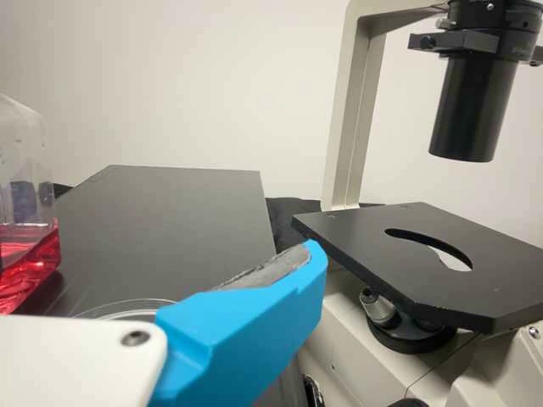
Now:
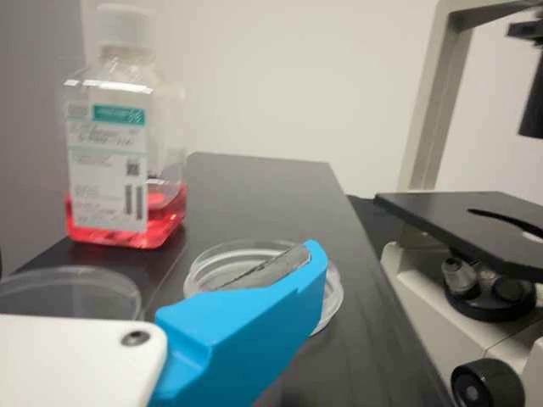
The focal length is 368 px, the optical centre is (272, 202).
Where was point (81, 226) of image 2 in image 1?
out of view
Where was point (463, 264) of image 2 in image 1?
[379, 296]
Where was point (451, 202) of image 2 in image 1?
[371, 220]
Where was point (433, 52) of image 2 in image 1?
[346, 60]
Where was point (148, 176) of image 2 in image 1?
out of view
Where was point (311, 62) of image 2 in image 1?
[244, 60]
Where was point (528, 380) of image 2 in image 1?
out of view
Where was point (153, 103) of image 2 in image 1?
out of view
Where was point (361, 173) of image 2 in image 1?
[302, 174]
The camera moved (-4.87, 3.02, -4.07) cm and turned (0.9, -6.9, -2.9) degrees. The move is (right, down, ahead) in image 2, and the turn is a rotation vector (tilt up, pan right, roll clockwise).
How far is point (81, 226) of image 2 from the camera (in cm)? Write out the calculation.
Same point in image 1: out of view, so can't triangulate
Depth by eye ≈ 28.2 cm
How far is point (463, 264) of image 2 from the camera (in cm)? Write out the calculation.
Same point in image 1: (379, 296)
Lens distortion: small
Corrected for the turn = (379, 296) rotated by (-0.9, 6.9, 2.9) degrees = (424, 313)
Disparity in y = 313 - 264 = 49 px
Pixels from centre = 313 - 202 = 111 px
Depth = (focal length * move down - pixels from centre * move ahead) / disparity = (368 * 3.02 - 111 * (-4.07)) / 49 = (1111.36 - (-451.77)) / 49 = 1563.13 / 49 = 31.9 cm
